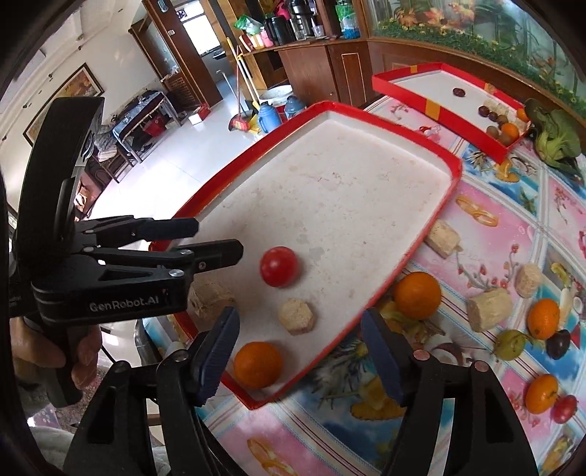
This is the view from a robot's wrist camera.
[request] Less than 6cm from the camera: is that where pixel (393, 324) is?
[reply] no
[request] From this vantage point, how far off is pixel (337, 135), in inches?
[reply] Approximately 10.2in.
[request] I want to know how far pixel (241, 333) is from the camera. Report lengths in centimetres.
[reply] It's 17.7cm away.
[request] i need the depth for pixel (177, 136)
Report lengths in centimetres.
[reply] Around 251.6cm.
